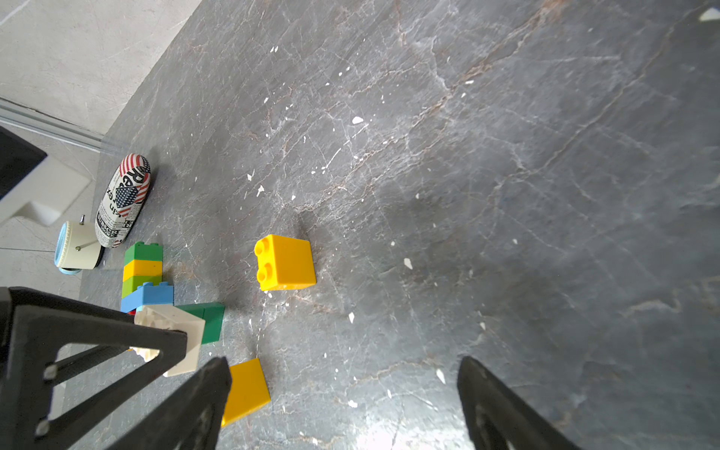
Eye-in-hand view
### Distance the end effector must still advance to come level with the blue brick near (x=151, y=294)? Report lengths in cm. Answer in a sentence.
The along-axis distance from the fingertips to the blue brick near (x=151, y=294) works out to 15.6 centimetres.

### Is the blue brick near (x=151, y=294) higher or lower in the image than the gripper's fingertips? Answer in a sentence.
The blue brick near (x=151, y=294) is higher in the image.

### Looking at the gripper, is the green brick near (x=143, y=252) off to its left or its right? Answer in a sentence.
The side of the gripper that the green brick near (x=143, y=252) is on is the left.

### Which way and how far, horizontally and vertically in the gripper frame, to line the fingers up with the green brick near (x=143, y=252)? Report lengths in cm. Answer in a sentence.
To center the green brick near (x=143, y=252) on the tool axis, the gripper moves 25.7 centimetres to the left and 8.2 centimetres down.

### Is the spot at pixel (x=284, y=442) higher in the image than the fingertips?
No.

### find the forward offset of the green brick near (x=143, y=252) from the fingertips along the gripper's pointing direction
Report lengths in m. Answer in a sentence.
The axial distance from the jaws to the green brick near (x=143, y=252) is 0.205 metres.

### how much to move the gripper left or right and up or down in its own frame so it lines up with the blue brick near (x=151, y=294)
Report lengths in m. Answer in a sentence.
The alignment correction needed for the blue brick near (x=151, y=294) in the gripper's frame is 0.221 metres to the left and 0.103 metres down.

